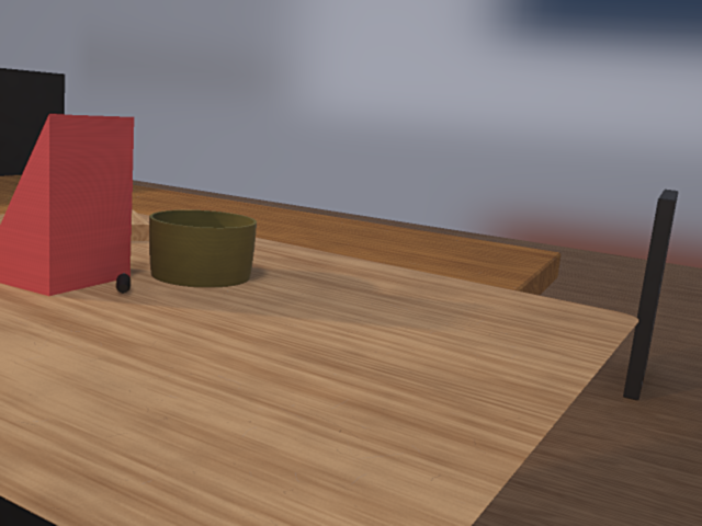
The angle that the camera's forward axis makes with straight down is 78 deg.
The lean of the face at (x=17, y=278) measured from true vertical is 0 deg.
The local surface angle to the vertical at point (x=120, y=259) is 0 deg.
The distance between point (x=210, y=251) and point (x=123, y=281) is 2.5 inches.
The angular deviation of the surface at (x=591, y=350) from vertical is 90 deg.
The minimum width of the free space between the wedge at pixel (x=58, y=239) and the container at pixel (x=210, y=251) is 0.5 inches.
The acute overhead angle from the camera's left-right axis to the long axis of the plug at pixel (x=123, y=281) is 74 deg.
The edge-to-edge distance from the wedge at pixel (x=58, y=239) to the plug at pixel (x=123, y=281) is 0.2 inches.
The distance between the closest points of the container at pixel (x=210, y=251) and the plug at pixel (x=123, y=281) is 0.8 inches.
